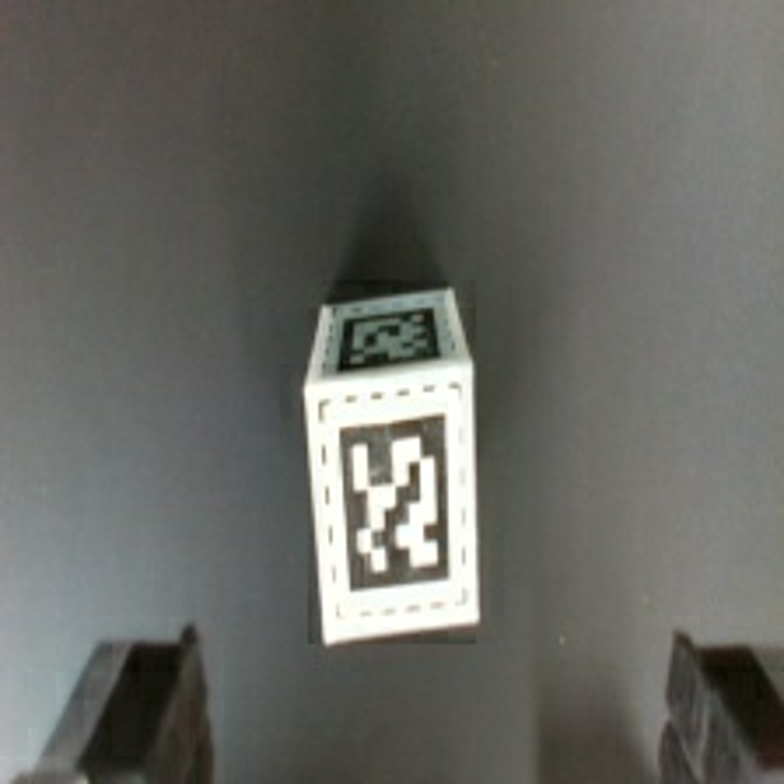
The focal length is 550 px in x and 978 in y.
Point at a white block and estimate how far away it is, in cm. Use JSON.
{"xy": [390, 379], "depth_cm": 9.8}
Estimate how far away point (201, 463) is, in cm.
13.3
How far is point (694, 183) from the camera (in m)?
0.123
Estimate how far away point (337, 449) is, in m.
0.100
